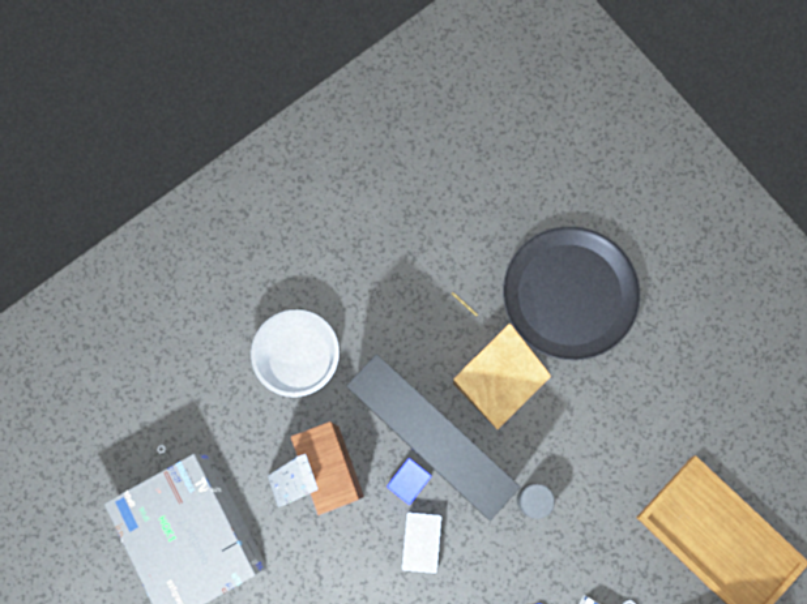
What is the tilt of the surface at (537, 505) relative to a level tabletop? 0°
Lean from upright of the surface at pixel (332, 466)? 90°
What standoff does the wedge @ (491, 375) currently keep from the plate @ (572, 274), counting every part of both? 6 mm
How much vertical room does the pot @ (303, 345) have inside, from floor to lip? 43 mm
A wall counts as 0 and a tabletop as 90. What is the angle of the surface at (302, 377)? 90°
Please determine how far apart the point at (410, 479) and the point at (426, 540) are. 81 mm
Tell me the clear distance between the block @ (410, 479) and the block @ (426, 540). 11 mm
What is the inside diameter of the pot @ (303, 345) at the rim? 107 mm
